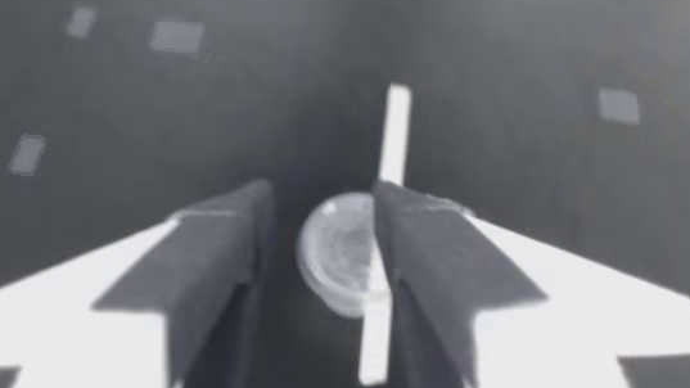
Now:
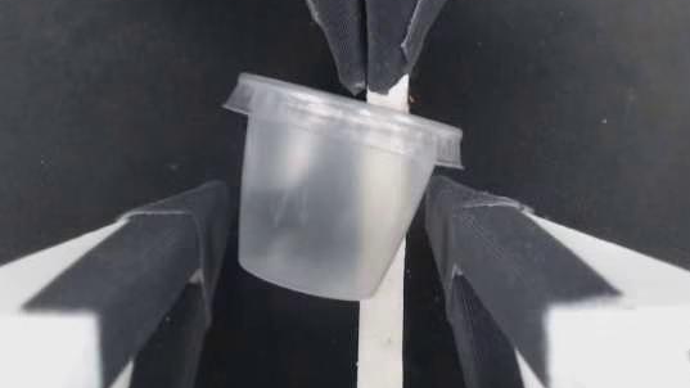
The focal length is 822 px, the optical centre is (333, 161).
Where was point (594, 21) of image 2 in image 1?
[496, 200]
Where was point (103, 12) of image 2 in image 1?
[243, 171]
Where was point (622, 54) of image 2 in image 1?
[510, 218]
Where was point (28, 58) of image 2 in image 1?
[202, 189]
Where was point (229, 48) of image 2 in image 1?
[306, 195]
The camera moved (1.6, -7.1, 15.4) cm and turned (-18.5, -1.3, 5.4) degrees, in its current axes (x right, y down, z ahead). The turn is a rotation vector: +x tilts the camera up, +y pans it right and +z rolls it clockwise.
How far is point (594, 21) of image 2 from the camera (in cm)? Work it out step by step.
In image 1: (496, 200)
Lens distortion: small
Without the rotation = (496, 200) rotated by (18.5, 1.3, -5.4) degrees = (513, -89)
Parallax in y = -89 − 21 = -110 px
Pixels from centre = -89 − 161 = -250 px
Depth = (focal length × move down − pixels from centre × move ahead) ÷ parallax = (822 × (-7.1) − (-250) × 15.4) ÷ (-110) = (-5836.2 − (-3850)) ÷ (-110) = -1986.2 ÷ (-110) = 18.1 cm
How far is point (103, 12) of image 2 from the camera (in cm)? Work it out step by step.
In image 1: (243, 171)
Lens distortion: small
Without the rotation = (243, 171) rotated by (18.5, 1.3, -5.4) degrees = (246, -94)
Parallax in x = 246 − 103 = 143 px
Pixels from centre = 246 − 333 = -87 px
Depth = (focal length × move right − pixels from centre × move ahead) ÷ parallax = (822 × 1.6 − (-87) × 15.4) ÷ 143 = (1315.2 − (-1339.8)) ÷ 143 = 2655 ÷ 143 = 18.6 cm
